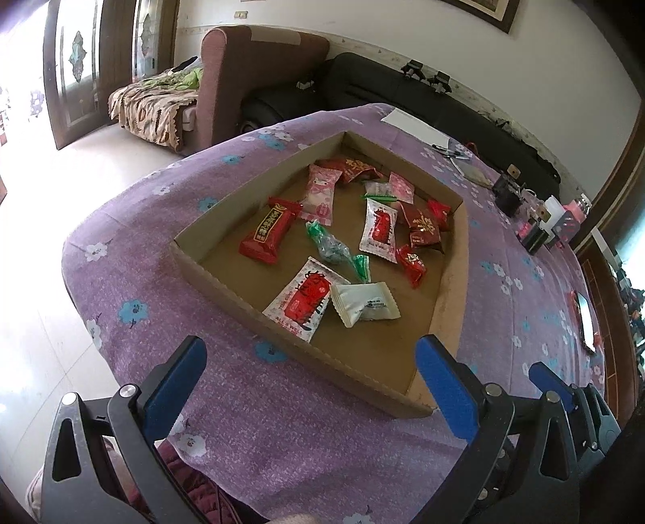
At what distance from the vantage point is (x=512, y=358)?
0.650 feet

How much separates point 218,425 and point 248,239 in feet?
0.45

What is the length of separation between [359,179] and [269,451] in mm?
287

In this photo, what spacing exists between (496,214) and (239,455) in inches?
21.16

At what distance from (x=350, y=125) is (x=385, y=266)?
1.076 feet

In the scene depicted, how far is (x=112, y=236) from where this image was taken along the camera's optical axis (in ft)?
0.54

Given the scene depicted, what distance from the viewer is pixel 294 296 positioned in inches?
6.86

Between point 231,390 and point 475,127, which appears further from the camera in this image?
point 475,127

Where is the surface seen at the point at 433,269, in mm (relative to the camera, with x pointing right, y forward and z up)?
(130, 240, -5)

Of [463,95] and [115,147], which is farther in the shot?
[115,147]

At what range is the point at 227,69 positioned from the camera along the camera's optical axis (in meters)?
0.89

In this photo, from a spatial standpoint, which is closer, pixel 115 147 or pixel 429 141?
pixel 429 141

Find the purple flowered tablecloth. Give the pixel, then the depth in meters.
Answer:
(281,423), 0.124 meters

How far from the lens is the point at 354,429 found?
0.430 feet

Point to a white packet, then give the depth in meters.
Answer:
(365, 302), 0.173 meters

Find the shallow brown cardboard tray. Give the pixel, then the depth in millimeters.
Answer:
[451, 290], 205 millimeters

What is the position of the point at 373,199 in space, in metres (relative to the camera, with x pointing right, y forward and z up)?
(0.070, 0.263, 0.072)

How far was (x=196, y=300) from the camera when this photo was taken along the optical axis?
15.8 cm

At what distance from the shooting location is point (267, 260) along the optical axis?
0.19 meters

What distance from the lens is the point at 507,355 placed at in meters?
0.20
